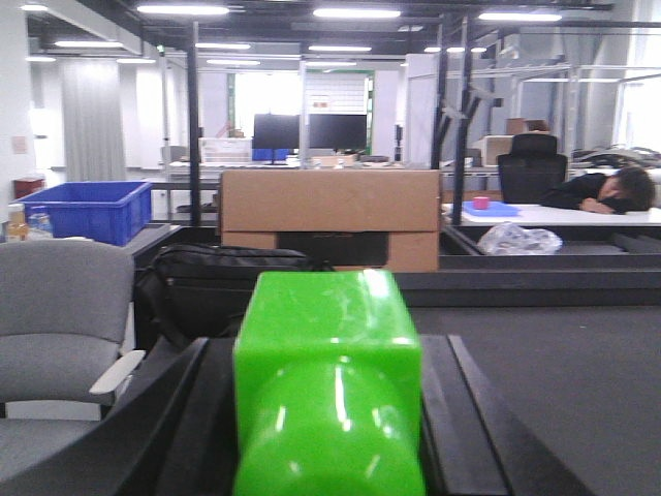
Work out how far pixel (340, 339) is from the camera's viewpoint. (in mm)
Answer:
about 83 mm
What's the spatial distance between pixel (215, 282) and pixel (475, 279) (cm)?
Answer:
about 52.3 cm
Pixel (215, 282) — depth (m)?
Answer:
about 0.878 m
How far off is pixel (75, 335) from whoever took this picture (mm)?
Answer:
about 1237 mm
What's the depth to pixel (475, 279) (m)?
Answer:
about 1.038 m
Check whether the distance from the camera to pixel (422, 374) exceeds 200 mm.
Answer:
no
